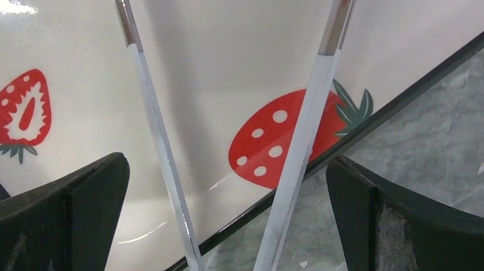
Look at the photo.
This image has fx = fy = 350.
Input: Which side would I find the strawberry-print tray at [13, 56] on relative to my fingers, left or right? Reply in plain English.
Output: From the hand's current position, the strawberry-print tray is to the left.
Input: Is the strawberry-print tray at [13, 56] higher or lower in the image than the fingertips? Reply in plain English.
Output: The strawberry-print tray at [13, 56] is higher in the image.
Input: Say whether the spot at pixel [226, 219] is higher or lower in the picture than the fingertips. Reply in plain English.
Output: In the picture, the spot at pixel [226, 219] appears lower than the fingertips.
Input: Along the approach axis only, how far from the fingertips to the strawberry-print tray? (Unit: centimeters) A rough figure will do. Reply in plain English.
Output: Looking down the gripper's axis, the fingertips are behind the strawberry-print tray by 5 centimetres.
